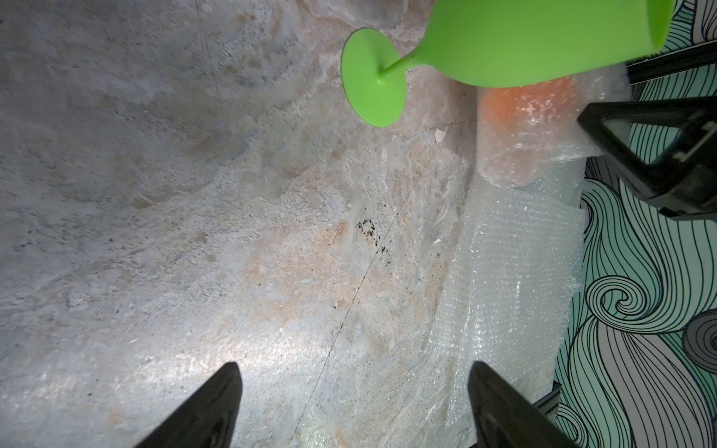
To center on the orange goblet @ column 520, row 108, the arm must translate right.
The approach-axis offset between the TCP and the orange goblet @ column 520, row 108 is 20cm.
